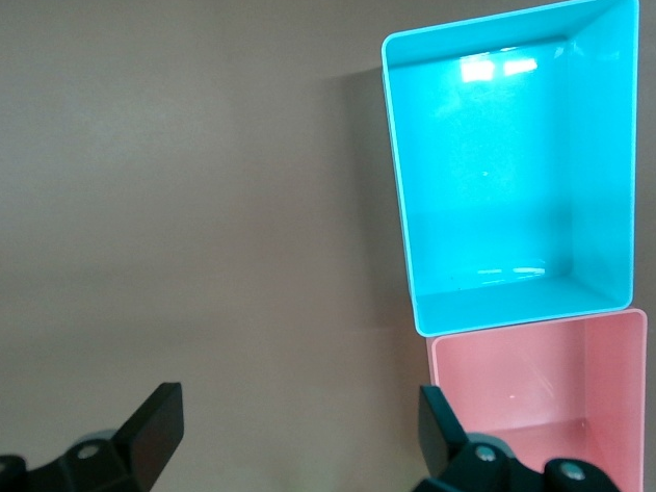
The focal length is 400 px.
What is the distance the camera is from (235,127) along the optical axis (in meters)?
0.50

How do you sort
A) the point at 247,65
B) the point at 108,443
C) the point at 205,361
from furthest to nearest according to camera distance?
the point at 205,361 → the point at 247,65 → the point at 108,443

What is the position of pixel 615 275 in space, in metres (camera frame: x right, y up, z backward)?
(0.327, -0.033, -0.450)

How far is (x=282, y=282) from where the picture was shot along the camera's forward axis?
1.788 feet

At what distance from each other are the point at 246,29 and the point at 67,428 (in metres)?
0.62

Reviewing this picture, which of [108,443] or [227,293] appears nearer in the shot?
[108,443]

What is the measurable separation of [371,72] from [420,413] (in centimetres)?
43.2

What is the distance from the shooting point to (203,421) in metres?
0.60

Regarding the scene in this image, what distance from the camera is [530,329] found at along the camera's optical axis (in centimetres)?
55.1

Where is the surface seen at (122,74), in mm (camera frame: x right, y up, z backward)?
(-252, 210, -492)

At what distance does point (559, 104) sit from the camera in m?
0.48

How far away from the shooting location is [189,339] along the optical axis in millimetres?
567

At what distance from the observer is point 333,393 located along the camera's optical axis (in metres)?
0.58

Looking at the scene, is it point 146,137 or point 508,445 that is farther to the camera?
point 508,445

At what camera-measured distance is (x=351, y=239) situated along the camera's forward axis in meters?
0.53

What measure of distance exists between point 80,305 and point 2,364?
0.16 meters

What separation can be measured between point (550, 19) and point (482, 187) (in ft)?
0.63
